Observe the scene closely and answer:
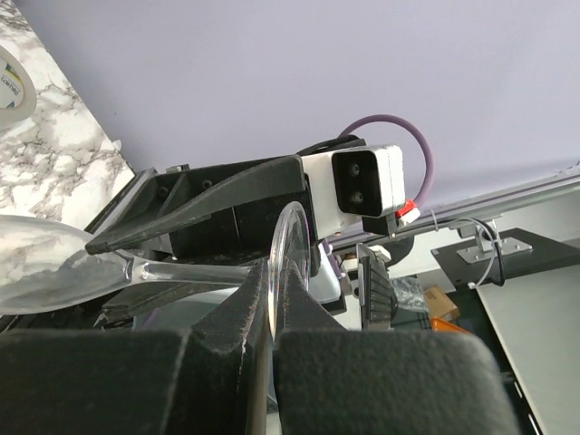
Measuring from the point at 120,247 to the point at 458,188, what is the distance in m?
0.678

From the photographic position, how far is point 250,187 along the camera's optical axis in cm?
20.3

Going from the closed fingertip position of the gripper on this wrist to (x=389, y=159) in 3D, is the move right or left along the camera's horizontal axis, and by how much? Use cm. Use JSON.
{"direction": "right", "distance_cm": 6.3}

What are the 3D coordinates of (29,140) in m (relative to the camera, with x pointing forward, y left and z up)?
(0.489, 0.367, 0.113)

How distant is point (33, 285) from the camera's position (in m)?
0.157

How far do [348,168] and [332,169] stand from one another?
0.053 feet

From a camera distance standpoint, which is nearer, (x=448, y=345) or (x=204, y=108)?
(x=448, y=345)

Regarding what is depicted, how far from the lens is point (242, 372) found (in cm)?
6.1

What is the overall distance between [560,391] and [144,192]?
277.7cm

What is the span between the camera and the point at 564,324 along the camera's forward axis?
2.385m

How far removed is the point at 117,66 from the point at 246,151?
10.51 inches

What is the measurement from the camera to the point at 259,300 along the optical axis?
0.325ft

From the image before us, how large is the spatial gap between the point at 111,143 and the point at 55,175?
15.1 cm

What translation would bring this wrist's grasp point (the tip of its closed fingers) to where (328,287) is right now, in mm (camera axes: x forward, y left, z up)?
(389, -60, -81)

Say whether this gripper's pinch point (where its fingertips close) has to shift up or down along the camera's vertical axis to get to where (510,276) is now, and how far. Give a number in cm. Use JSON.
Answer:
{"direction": "down", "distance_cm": 6.9}

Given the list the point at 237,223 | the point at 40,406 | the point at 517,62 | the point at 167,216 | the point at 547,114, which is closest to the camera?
the point at 40,406

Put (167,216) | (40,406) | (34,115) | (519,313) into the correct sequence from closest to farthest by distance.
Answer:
1. (40,406)
2. (167,216)
3. (34,115)
4. (519,313)

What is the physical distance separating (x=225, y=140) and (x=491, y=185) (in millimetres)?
525

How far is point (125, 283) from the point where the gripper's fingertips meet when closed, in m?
0.077

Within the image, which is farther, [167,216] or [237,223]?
[237,223]

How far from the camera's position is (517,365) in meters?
2.320

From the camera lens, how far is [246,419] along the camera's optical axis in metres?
0.069

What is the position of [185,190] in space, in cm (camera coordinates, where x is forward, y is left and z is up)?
(22.4, 6.8, 2.0)

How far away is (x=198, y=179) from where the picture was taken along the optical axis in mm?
228

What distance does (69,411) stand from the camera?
3.0 cm

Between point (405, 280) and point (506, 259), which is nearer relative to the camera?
point (506, 259)

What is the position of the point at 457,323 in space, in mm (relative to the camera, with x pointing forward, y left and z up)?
(2703, -1258, -775)
